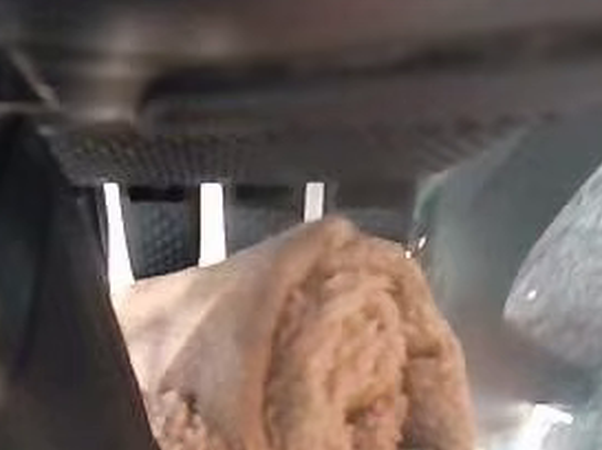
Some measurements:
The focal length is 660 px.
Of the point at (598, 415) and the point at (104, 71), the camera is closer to the point at (104, 71).
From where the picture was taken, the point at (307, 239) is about 8.6 cm away.
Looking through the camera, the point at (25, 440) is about 5.7 cm away.
